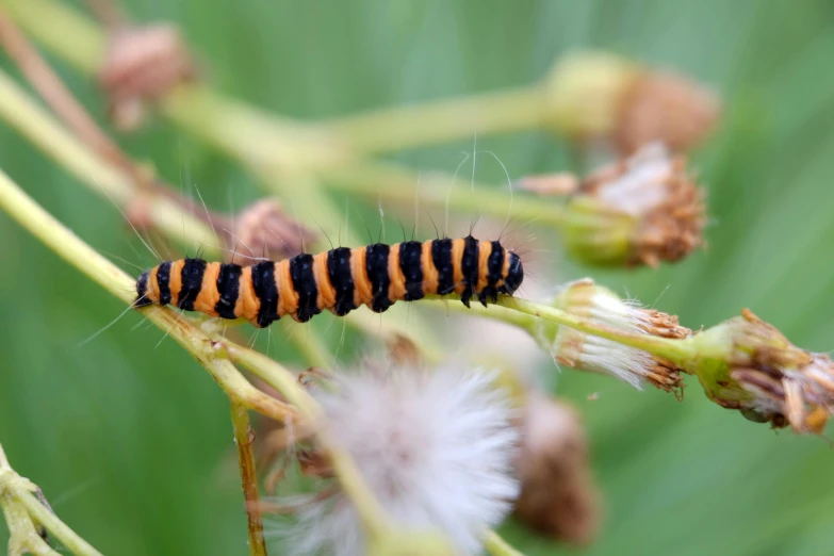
> Next, the distance between point (198, 112) and the dried flower head near (418, 457). Roughly is fine. Don't use digits.
Two inches
> How far does the camera sit from the brown withered flower near (627, 102)? Roughly is fine. Don't use digits.
Five inches
> How far does the dried flower head near (418, 457) lie from the point of view of this shot? Roughly is fine. Don't use digits.
Three inches
> depth from camera for point (177, 419)
Roughly is fine. Don't use digits.
Four inches
> What's the camera's distance to point (497, 34)? Roughly is fine. Don't use digits.
Five inches
> Any idea how far point (177, 419) is from the brown withered flower near (627, 102)? Roughly is fine. Don't use digits.
Two inches
> What's the z-distance of point (198, 112) from the camera? Roughly is fine. Don't use digits.
Five inches
